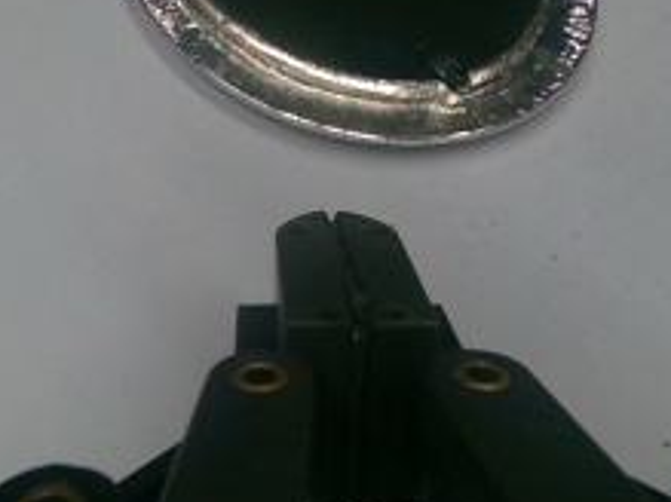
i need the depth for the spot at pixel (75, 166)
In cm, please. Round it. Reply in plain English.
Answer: From where the picture was taken, the spot at pixel (75, 166) is about 14 cm away.
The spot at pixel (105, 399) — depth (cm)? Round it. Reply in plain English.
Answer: The spot at pixel (105, 399) lies at roughly 12 cm from the camera.
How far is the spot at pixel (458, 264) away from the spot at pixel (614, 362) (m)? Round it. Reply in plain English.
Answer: Straight-line distance, the spot at pixel (458, 264) to the spot at pixel (614, 362): 0.03 m.
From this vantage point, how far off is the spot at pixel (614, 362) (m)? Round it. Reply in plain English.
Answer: Seen from the camera, the spot at pixel (614, 362) lies at a depth of 0.13 m.
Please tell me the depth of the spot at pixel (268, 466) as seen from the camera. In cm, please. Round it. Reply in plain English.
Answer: The z-distance from the camera to the spot at pixel (268, 466) is 6 cm.
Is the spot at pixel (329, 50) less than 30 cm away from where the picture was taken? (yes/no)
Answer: Yes
